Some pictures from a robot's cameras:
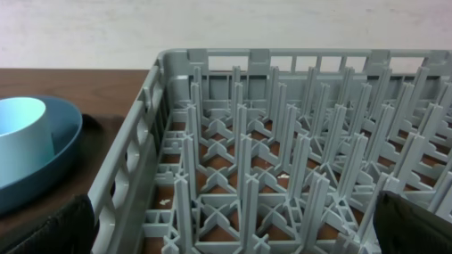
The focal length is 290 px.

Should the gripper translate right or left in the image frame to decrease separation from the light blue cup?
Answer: left
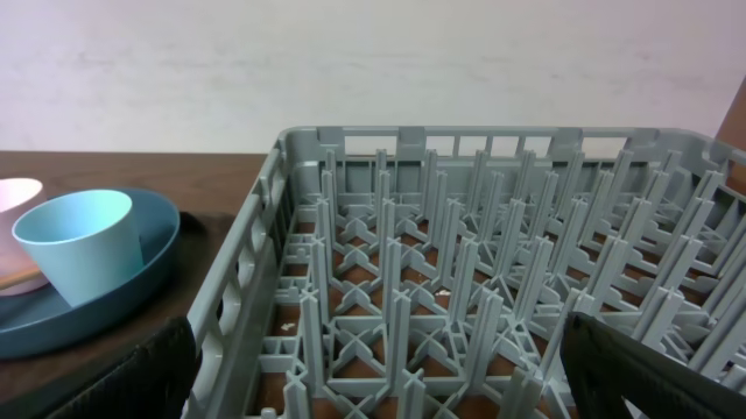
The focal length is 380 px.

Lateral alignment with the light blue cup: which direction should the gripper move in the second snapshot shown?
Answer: left
